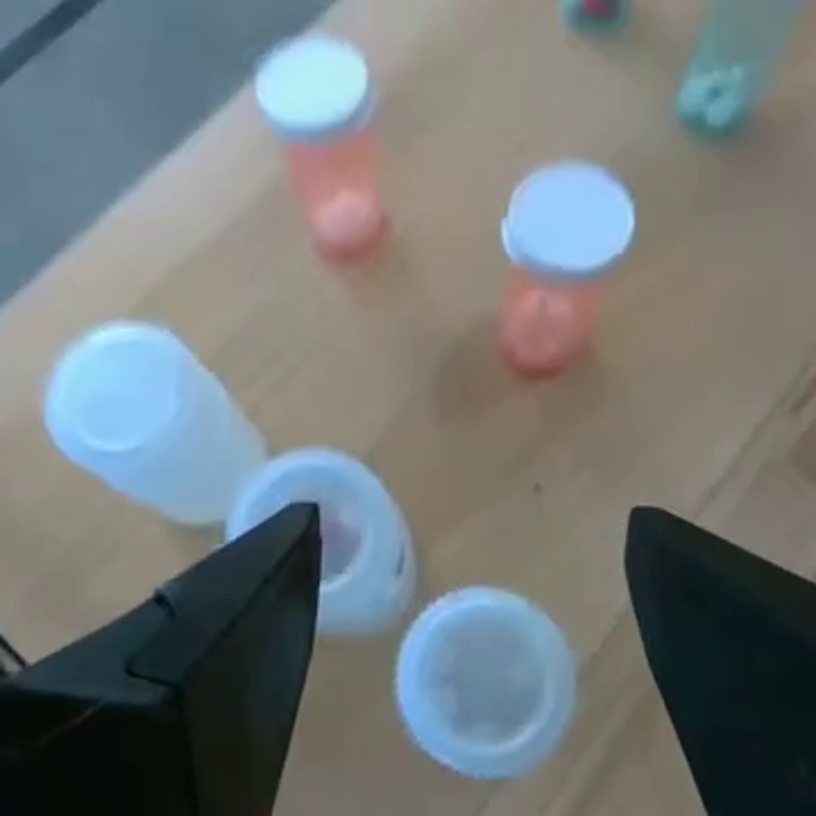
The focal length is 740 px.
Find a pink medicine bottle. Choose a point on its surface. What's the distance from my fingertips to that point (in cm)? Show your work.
Where the fingertips would meet: pixel (489, 542), depth ≈ 11.0 cm
Pink medicine bottle: pixel (570, 207), depth ≈ 15.4 cm
Ahead = object depth − fingertip depth = 15.4 − 11.0 = 4.4 cm
Right of the fingertips ≈ 2.1 cm
Down from the fingertips ≈ -6.2 cm
Straight-line distance = √(ahead² + right² + down²) = √(4.4² + 2.1² + (-6.2)²) = 7.9 cm
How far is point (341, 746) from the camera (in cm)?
17.5
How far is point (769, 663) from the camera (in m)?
0.073
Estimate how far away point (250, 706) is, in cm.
7.2
